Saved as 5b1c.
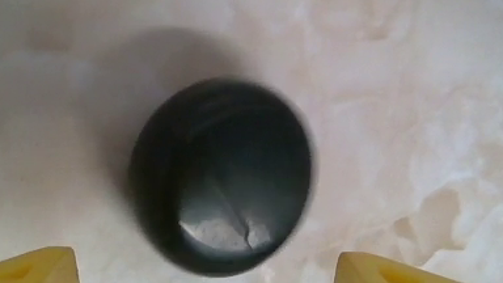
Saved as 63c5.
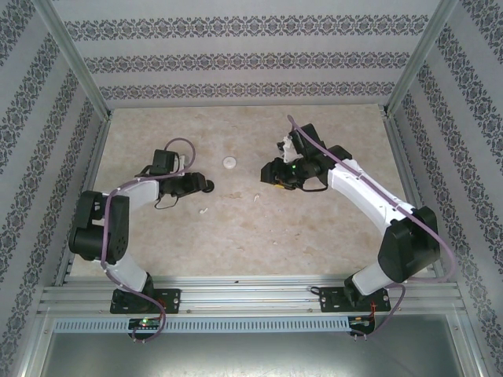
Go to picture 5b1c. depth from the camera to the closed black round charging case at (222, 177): 12.0 centimeters
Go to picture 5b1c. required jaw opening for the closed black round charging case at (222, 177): 4.7 centimeters
